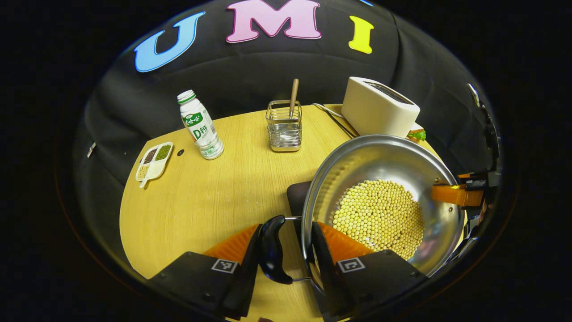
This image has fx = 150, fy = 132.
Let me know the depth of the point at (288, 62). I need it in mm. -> 419 millimeters
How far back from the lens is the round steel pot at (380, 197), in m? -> 0.191 meters
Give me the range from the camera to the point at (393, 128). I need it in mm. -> 247 millimeters
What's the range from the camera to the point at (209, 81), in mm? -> 410 millimeters
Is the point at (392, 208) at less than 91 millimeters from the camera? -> No
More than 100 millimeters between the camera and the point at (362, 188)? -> Yes
